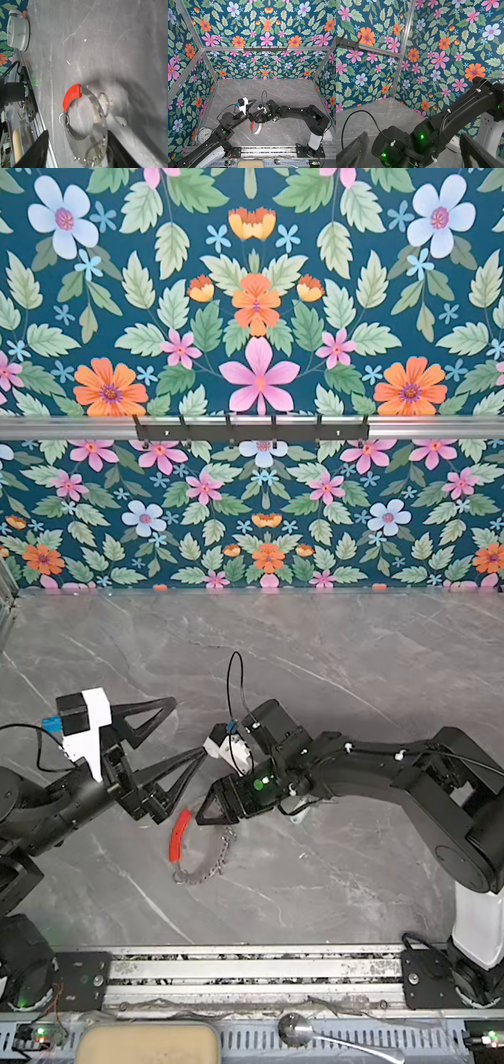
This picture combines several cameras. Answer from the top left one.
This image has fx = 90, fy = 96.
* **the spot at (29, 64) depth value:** 32.9cm
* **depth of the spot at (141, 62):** 10.2cm
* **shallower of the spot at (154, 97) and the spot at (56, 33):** the spot at (154, 97)
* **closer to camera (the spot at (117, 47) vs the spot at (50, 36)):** the spot at (117, 47)
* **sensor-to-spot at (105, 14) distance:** 12.8cm
